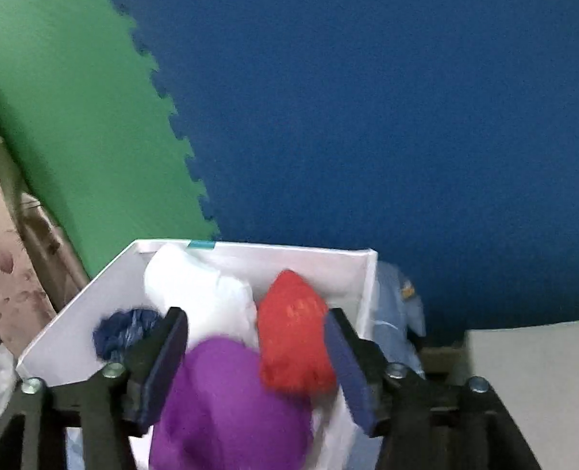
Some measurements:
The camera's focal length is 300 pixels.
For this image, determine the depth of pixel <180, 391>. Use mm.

181 mm

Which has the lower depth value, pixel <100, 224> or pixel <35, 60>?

Pixel <35, 60>

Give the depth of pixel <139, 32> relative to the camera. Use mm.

298 mm

